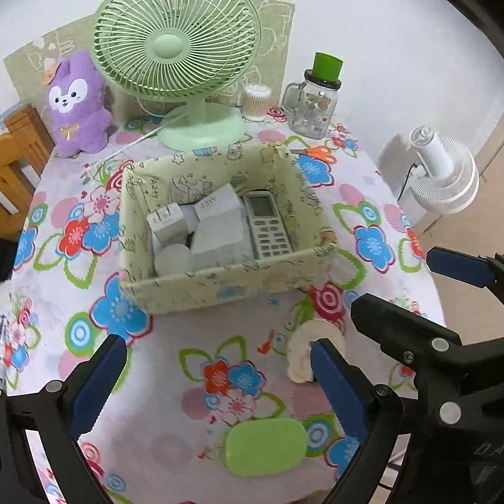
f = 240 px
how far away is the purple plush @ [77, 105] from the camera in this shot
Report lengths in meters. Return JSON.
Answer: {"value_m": 0.299}
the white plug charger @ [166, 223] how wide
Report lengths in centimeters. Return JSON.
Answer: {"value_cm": 4.0}
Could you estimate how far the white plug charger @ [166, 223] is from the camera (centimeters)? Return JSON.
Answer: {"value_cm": 25.9}
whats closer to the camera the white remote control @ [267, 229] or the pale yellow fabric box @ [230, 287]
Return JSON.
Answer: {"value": "pale yellow fabric box"}
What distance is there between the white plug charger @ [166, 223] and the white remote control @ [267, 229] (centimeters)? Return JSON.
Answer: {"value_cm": 12.1}
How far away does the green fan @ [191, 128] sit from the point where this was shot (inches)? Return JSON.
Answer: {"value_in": 15.0}
